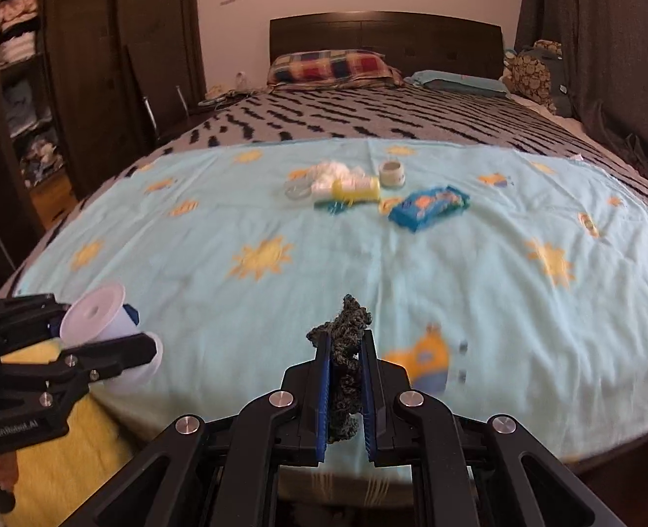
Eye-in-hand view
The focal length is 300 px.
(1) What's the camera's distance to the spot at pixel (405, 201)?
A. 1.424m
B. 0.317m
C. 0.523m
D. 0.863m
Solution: B. 0.317m
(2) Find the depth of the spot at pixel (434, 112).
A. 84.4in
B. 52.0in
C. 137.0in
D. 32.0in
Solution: D. 32.0in
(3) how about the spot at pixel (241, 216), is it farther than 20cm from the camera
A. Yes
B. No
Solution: A. Yes
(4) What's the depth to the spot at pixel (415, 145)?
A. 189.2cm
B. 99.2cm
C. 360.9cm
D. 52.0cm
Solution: D. 52.0cm
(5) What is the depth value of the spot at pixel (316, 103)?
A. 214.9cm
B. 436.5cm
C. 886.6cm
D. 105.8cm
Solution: D. 105.8cm
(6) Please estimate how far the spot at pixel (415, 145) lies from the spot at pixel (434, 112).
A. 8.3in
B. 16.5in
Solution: B. 16.5in
